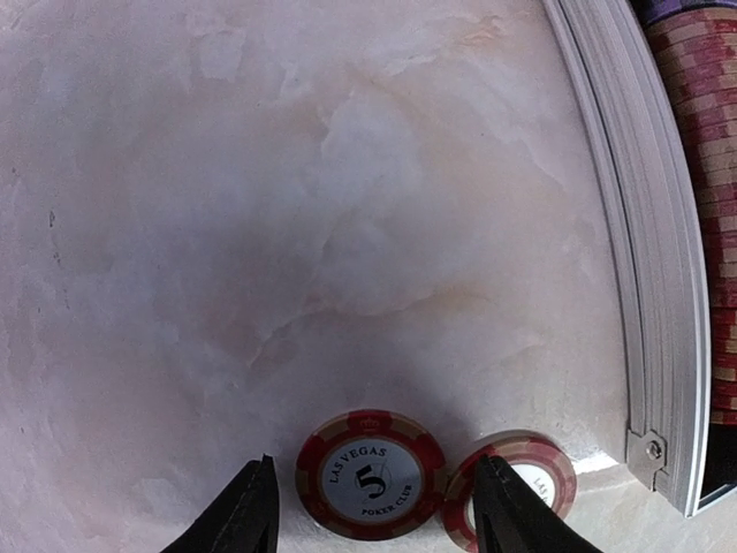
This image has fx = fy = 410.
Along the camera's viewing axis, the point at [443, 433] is 0.098 m out.
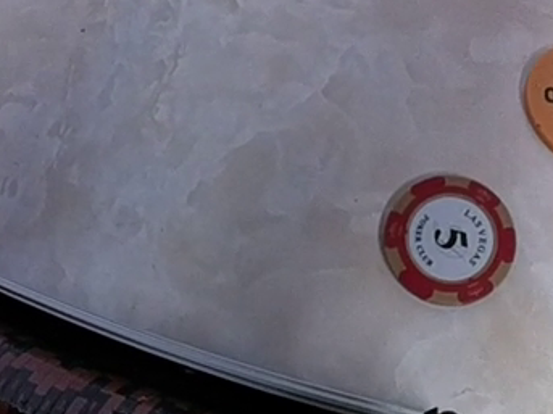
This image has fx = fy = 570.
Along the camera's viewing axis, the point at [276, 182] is 0.179 m out.
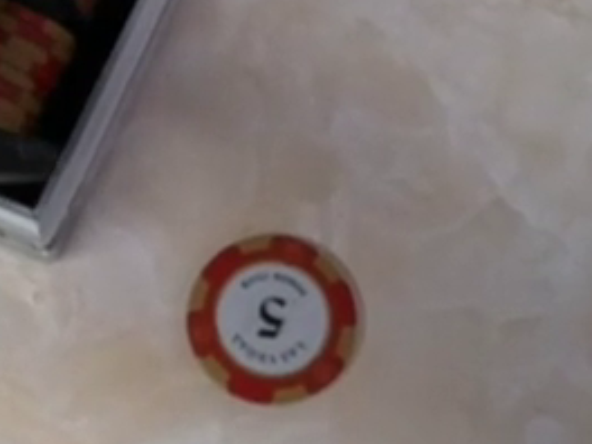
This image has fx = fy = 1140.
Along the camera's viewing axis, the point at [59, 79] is 0.244 m out.
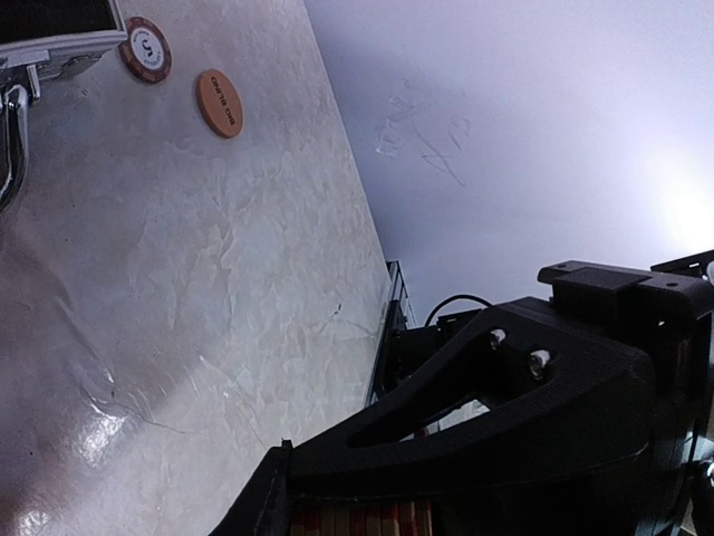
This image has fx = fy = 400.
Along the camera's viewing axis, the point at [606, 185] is 0.575 m out.
